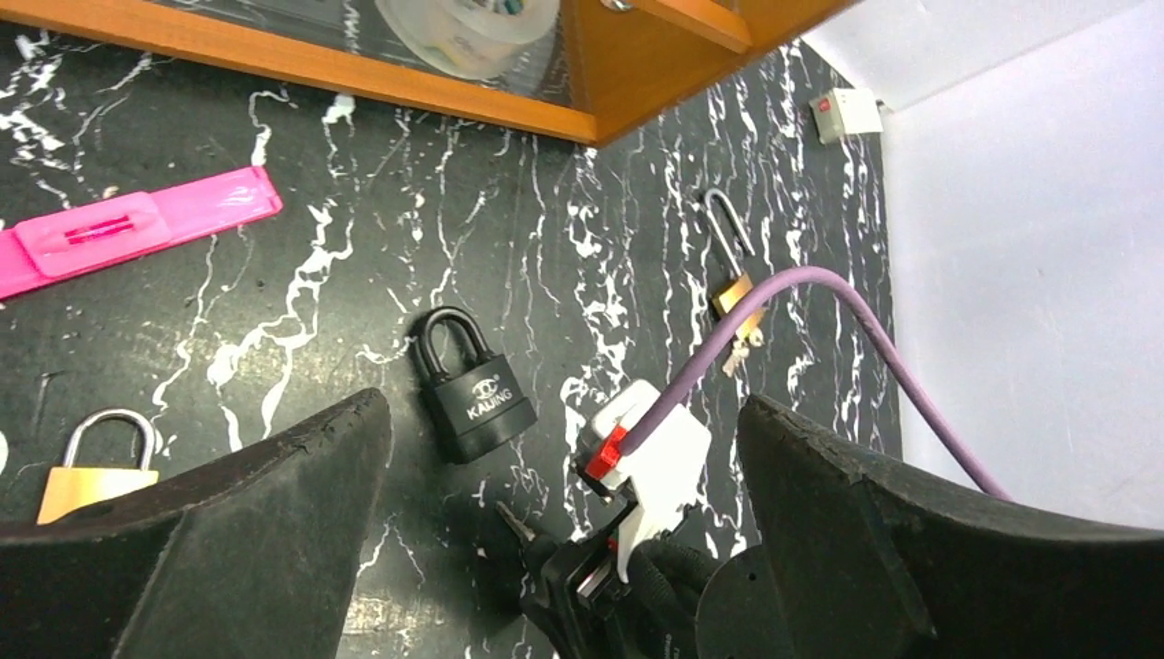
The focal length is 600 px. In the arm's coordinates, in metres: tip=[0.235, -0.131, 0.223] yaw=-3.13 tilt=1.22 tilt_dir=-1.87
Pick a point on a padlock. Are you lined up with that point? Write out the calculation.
Padlock: at (83, 486)
Spot straight below the gripper: (310, 439)
Gap right in the image ≈ -0.090 m
Gap up in the image ≈ -0.023 m
Image right, in the arm's axes = (cos(yaw), sin(yaw)) = (cos(-3.13), sin(-3.13)) = (-1.000, -0.012)
Image up, in the arm's axes = (-sin(yaw), cos(yaw)) = (0.012, -1.000)
Move = gap right · image right + gap up · image up = -0.090 · (-1.000, -0.012) + (-0.023) · (0.012, -1.000) = (0.090, 0.024) m
Goal = tip + move = (0.235, -0.131) + (0.090, 0.024) = (0.325, -0.107) m
Length of the move = √(0.090² + 0.024²) = 0.093 m
Lined up (within 0.02 m)? 0.093 ≥ 0.02, so no
